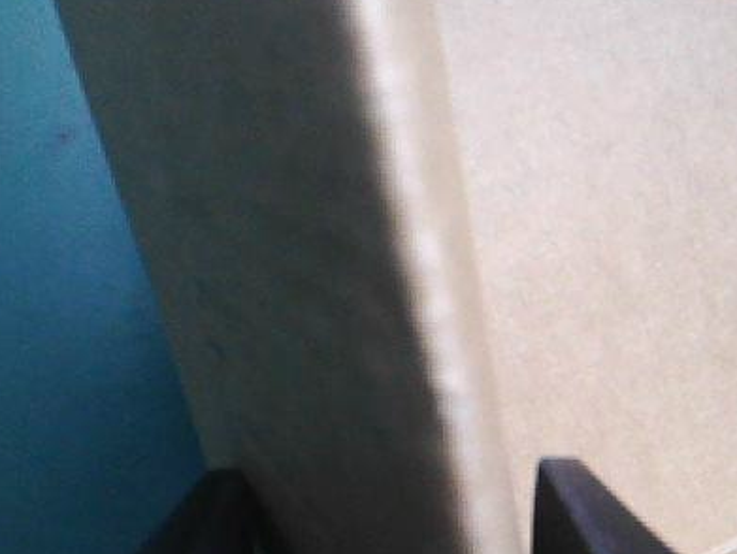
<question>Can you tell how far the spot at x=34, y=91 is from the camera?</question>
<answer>Somewhere near 24.8 centimetres.</answer>
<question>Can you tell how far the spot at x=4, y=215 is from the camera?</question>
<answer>Somewhere near 24.7 centimetres.</answer>
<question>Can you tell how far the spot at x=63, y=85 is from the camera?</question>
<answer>Somewhere near 25.0 centimetres.</answer>
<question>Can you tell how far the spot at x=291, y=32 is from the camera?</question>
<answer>Somewhere near 7.5 centimetres.</answer>
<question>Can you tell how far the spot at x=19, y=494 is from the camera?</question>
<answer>Somewhere near 24.6 centimetres.</answer>
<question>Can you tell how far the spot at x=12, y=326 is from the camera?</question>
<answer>Somewhere near 24.7 centimetres.</answer>
